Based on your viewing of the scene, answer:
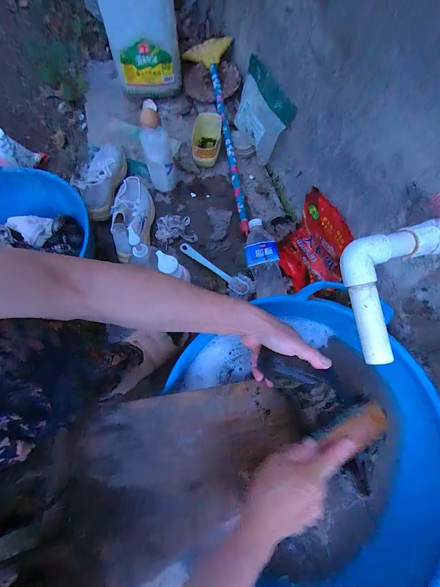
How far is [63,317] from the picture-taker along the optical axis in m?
0.23

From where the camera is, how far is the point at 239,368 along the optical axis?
39.7cm

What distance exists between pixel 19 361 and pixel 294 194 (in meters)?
0.67

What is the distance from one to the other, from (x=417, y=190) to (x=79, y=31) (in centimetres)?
121.9

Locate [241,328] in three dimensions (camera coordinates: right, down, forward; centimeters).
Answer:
(2.7, 4.3, 30.2)

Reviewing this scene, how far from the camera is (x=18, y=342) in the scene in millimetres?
169

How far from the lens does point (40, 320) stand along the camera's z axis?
0.655 feet

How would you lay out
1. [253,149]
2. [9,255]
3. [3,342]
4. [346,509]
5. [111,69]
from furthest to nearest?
[111,69], [253,149], [346,509], [9,255], [3,342]

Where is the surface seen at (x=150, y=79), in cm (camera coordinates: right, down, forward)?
(-21.6, -66.6, 75.3)

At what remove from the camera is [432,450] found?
349 mm

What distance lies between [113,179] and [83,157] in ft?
0.78

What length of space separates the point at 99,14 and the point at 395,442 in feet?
4.10

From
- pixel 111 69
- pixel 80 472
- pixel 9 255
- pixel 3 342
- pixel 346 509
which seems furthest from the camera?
pixel 111 69

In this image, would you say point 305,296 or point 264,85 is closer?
point 305,296

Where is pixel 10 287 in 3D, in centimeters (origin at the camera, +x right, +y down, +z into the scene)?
(-15.7, -0.5, 18.1)

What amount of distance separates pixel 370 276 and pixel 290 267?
33.9 centimetres

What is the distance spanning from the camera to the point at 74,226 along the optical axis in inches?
24.51

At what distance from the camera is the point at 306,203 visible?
579 mm

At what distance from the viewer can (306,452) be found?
292mm

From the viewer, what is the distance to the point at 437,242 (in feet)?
0.81

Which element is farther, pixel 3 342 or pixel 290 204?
pixel 290 204

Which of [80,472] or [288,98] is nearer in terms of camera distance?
[80,472]

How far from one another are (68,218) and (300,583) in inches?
31.38
